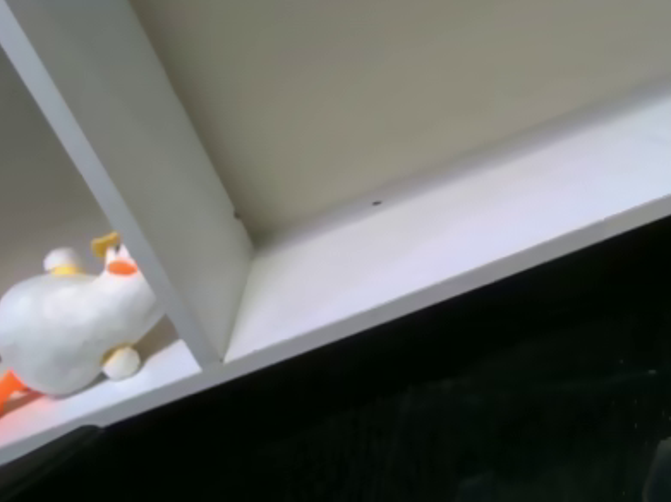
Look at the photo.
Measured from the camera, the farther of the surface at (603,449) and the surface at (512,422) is the surface at (512,422).
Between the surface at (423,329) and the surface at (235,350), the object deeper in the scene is the surface at (423,329).
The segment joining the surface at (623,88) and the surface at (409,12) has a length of 7.3 in.
